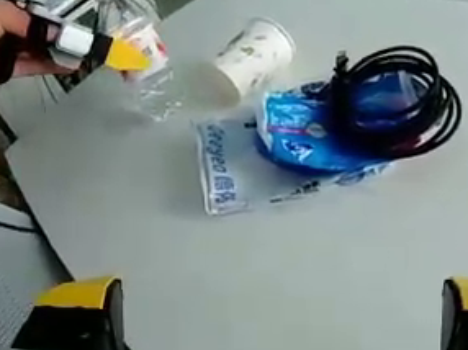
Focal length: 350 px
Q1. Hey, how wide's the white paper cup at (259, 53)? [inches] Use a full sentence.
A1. To grasp the white paper cup at (259, 53), the gripper must open about 2.2 inches.

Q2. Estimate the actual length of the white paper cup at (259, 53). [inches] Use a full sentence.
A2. In the real world, the longest dimension of the white paper cup at (259, 53) is about 3.5 inches.

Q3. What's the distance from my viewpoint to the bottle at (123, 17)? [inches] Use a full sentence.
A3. The bottle at (123, 17) sits 12.3 inches from the camera.

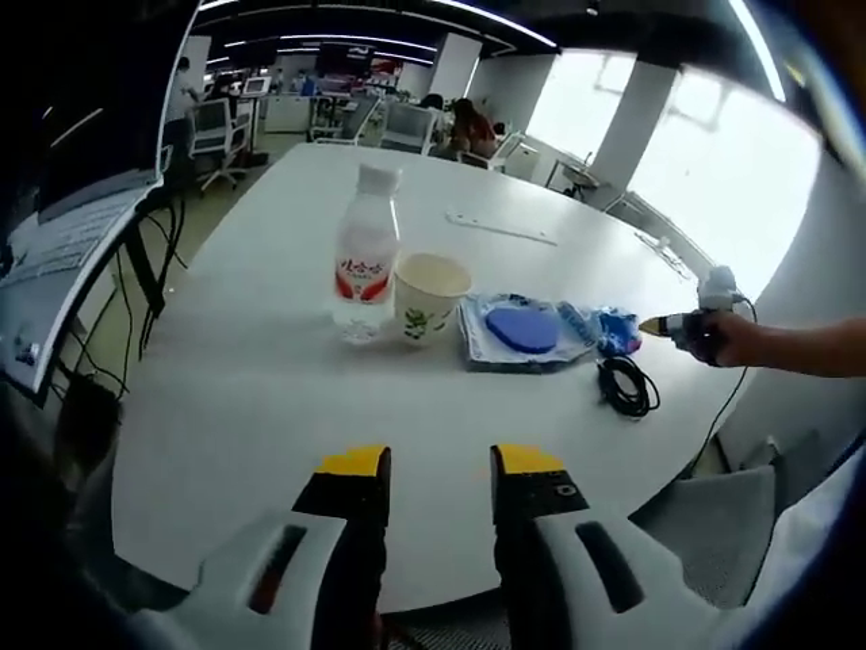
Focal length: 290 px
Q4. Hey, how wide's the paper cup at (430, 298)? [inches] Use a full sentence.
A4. To grasp the paper cup at (430, 298), the gripper must open about 2.3 inches.

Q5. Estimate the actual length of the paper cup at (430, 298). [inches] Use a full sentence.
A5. In the real world, the longest dimension of the paper cup at (430, 298) is about 3.4 inches.

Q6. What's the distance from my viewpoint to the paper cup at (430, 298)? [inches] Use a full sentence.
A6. The paper cup at (430, 298) sits 9.8 inches from the camera.

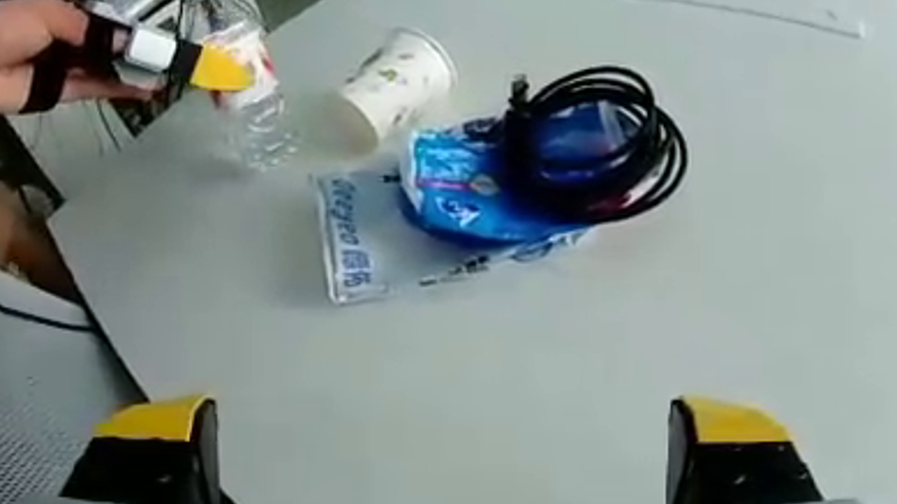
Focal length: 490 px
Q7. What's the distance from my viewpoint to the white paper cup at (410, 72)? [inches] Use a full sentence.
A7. The white paper cup at (410, 72) sits 13.8 inches from the camera.

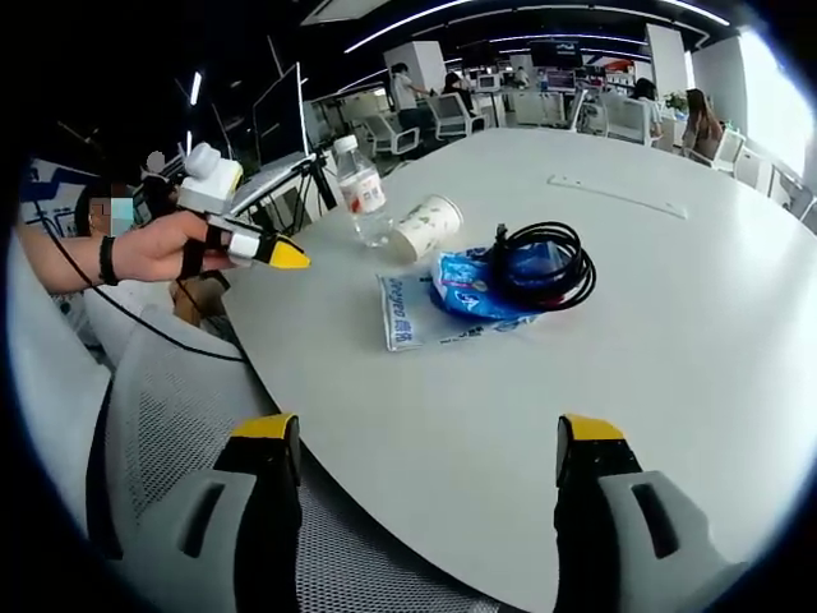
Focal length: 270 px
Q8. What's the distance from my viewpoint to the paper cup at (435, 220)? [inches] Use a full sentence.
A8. The paper cup at (435, 220) sits 12.9 inches from the camera.

